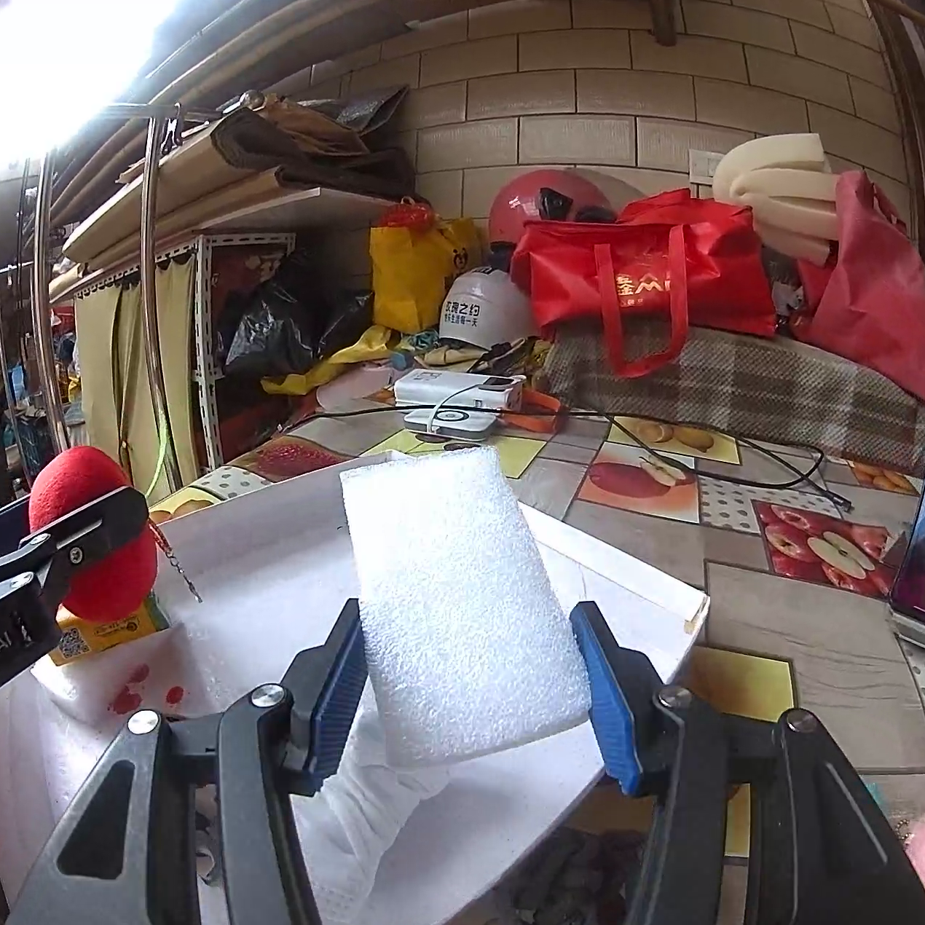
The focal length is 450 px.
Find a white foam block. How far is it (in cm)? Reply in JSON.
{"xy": [475, 662], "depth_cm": 9.6}
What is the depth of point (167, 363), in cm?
87.0
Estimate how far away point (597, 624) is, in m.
0.100
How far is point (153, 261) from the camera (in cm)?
58.4
